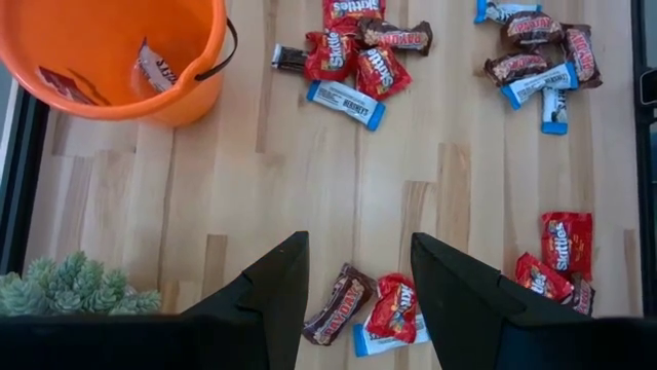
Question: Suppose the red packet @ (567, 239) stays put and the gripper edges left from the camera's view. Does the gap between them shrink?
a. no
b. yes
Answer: a.

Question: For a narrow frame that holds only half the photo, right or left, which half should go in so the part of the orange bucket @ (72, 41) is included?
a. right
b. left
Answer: b.

